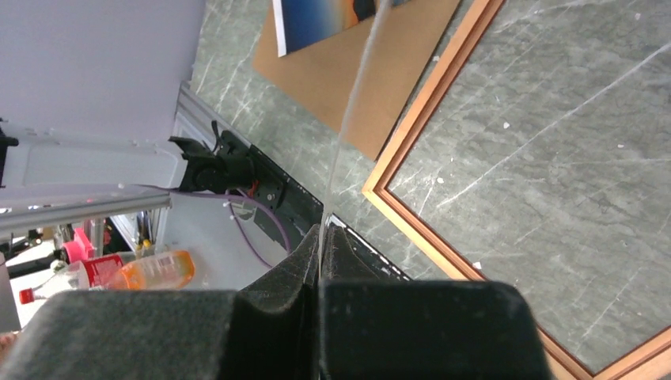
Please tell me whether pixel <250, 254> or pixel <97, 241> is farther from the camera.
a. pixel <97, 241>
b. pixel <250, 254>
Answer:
a
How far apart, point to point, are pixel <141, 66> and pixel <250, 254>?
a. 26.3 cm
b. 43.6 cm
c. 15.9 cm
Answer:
b
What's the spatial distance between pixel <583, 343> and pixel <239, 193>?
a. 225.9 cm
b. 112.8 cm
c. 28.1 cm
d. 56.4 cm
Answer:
d
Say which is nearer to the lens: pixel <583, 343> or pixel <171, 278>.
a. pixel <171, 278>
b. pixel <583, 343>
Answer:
b
